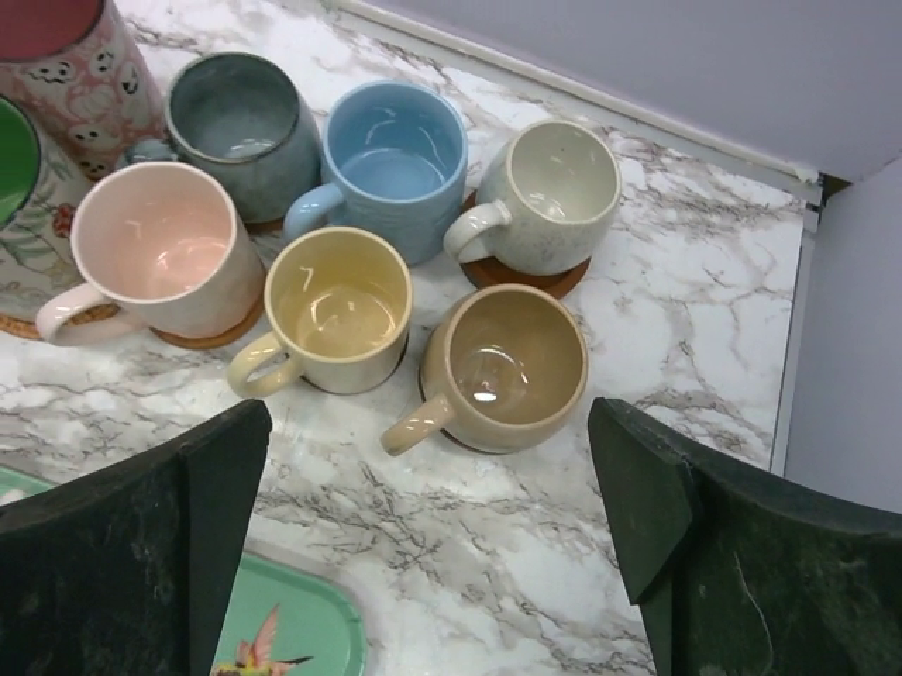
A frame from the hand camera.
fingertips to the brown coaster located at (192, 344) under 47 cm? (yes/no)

yes

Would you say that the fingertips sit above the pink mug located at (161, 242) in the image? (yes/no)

No.

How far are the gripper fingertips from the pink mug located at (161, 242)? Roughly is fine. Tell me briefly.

Estimated at 29 cm.

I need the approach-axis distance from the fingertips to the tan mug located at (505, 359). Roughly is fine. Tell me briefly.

Around 16 cm to go.

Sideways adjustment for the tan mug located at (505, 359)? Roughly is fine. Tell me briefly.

From here, 5 cm right.

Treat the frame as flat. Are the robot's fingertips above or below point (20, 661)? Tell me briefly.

The robot's fingertips appear above point (20, 661) in the frame.

